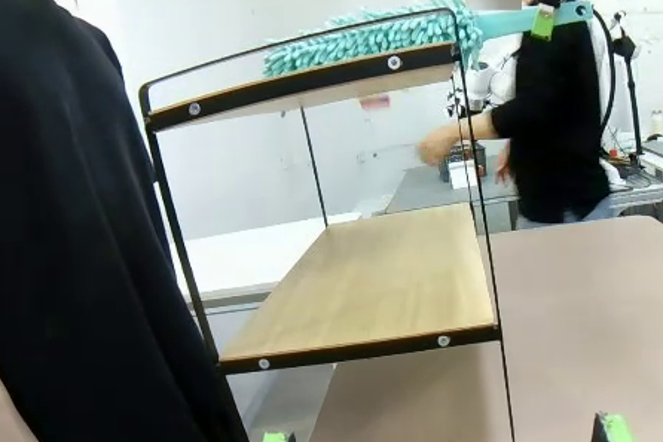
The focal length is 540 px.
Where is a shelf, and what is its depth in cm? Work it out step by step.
Pixel: (372, 284)
Opposite edges: (262, 302), (485, 269)
Span in the image = √((485 - 262)² + (302 - 269)²) = 225 px
Physical span ≈ 19.6 cm
Distance from the camera = focal length · physical span / span in the image = 540 · 19.6 / 225 = 47.0 cm
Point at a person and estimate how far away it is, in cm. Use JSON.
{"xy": [31, 210], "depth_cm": 43.0}
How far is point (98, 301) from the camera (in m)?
0.493
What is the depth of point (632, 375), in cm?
53.7
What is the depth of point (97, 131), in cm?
53.9
